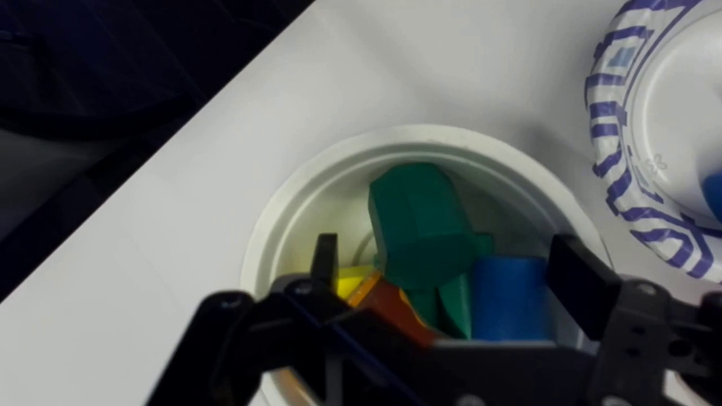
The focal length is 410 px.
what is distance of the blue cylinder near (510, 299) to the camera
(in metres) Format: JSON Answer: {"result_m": 0.157}
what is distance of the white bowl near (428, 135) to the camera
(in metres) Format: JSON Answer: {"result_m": 0.164}
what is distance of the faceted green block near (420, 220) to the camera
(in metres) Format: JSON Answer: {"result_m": 0.157}
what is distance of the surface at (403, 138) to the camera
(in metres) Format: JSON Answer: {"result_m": 0.164}
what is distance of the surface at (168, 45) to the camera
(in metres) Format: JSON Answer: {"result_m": 1.120}
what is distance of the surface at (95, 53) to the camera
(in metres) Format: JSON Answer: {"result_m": 1.165}
